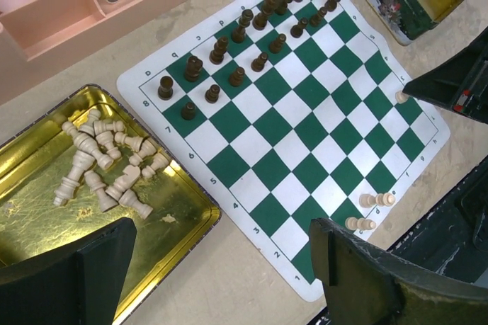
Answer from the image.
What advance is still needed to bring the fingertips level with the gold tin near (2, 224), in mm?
69
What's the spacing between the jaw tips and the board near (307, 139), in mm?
254
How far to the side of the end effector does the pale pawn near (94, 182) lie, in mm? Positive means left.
133
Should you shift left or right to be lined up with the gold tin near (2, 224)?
left
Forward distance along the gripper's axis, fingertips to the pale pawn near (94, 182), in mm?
107
